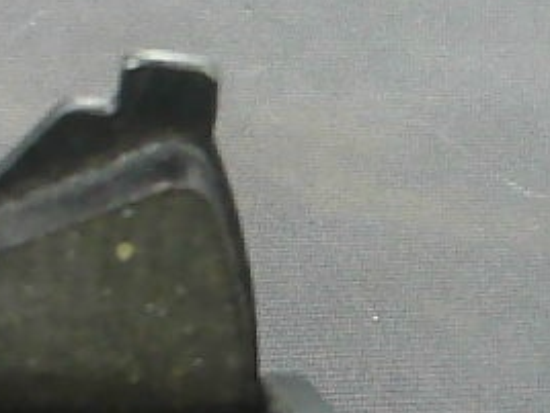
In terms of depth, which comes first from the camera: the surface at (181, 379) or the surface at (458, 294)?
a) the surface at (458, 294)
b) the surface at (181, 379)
b) the surface at (181, 379)

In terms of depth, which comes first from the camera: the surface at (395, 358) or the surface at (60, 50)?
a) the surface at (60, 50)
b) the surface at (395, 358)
b) the surface at (395, 358)

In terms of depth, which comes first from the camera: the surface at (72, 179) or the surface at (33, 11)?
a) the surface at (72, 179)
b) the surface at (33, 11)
a) the surface at (72, 179)

